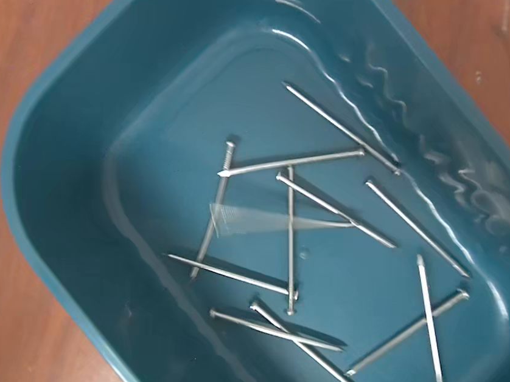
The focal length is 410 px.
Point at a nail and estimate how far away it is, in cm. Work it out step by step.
Location: (215, 315)
Endpoints: (209, 312), (341, 350)
Apparent size = √((341 − 209)² + (350 − 312)²) = 137 px
Physical size ≈ 7.4 cm
Distance = focal length × physical size ÷ apparent size = 410 × 7.4 ÷ 137 = 22.1 cm
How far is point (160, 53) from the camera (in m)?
0.186
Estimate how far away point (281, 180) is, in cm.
21.6
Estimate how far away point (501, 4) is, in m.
0.213
